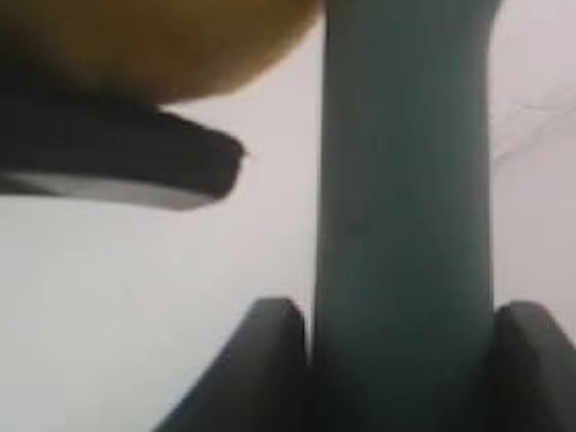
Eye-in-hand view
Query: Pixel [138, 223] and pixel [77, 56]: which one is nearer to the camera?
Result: Pixel [77, 56]
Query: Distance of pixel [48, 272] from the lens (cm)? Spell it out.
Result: Thirty-four centimetres
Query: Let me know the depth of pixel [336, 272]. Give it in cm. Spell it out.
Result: Ten centimetres
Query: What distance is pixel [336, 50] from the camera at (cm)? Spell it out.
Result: Eleven centimetres
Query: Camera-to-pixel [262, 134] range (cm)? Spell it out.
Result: Thirty-five centimetres
